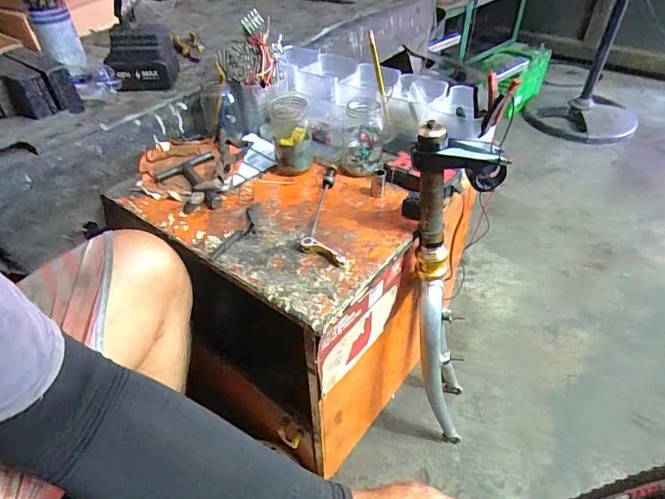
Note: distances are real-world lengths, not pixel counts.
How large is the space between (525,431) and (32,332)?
0.874 metres

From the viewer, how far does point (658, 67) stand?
2.056 meters

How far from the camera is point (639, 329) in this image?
1.050 m

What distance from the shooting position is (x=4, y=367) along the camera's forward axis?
279 mm

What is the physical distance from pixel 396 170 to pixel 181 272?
33.9 cm

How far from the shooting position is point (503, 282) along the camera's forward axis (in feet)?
3.838

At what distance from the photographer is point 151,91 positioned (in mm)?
772

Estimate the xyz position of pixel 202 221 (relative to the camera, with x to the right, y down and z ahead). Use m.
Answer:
(-0.185, -0.039, 0.620)

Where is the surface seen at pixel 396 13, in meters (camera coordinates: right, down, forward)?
(0.164, -0.603, 1.128)

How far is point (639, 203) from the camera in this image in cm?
141.1

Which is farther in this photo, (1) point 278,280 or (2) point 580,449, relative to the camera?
(2) point 580,449

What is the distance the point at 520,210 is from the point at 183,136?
1.054 meters

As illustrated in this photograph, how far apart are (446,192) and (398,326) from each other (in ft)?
0.795

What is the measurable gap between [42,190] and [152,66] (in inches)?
11.42

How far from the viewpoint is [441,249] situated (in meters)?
0.587

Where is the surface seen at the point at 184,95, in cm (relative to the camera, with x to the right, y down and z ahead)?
(-26.0, -27.1, 76.8)

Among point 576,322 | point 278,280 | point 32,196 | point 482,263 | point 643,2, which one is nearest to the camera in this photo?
point 278,280

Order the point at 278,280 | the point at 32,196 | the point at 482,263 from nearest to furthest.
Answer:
1. the point at 278,280
2. the point at 32,196
3. the point at 482,263

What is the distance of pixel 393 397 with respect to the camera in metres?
0.918

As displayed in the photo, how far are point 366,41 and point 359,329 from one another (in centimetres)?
75.6

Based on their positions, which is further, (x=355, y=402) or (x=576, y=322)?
(x=576, y=322)

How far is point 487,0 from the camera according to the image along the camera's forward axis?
184.2 cm
